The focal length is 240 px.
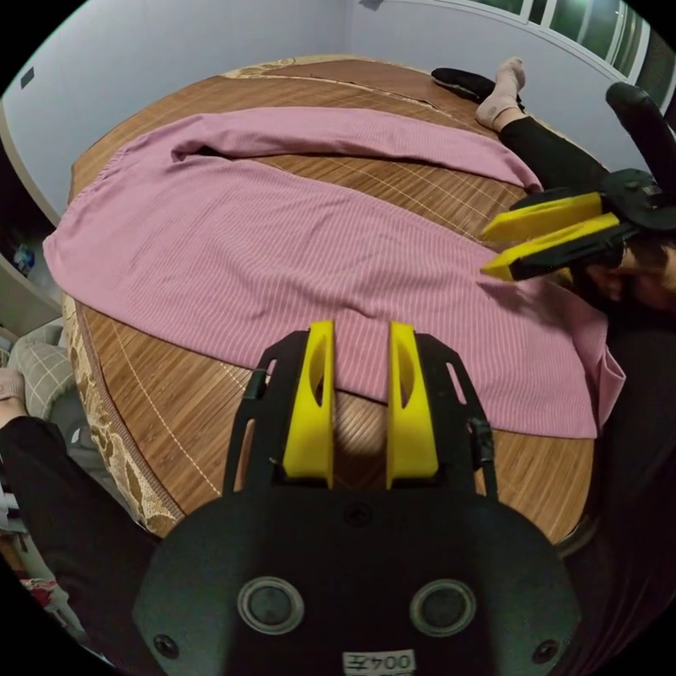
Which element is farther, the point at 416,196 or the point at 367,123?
the point at 367,123

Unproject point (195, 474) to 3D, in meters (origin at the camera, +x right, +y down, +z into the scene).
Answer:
(-0.118, 0.111, 0.156)

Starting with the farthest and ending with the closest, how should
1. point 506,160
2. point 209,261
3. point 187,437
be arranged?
1. point 506,160
2. point 209,261
3. point 187,437

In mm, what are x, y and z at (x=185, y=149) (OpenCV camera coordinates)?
(-271, -317, 283)

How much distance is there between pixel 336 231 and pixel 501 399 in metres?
0.232

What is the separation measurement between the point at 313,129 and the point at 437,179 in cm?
24.1

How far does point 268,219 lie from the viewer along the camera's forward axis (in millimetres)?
245

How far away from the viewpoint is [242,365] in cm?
18.9

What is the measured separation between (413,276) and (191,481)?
0.265 metres

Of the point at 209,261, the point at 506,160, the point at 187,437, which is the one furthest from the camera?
the point at 506,160

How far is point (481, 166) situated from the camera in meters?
0.312

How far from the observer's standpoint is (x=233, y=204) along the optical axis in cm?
25.8

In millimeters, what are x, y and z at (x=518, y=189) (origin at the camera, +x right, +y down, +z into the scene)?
(333, -279, 307)

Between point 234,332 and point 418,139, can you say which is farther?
point 418,139

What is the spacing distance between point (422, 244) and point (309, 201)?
141mm

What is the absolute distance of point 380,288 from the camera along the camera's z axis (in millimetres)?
204

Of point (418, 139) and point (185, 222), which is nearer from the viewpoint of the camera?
point (185, 222)

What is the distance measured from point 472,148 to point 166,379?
1.994 ft

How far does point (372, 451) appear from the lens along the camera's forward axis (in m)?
0.168

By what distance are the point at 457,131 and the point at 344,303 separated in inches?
20.13

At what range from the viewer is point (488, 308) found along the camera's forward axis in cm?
20.5

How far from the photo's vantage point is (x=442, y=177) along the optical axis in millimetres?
295

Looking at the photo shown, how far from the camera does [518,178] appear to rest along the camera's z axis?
308mm
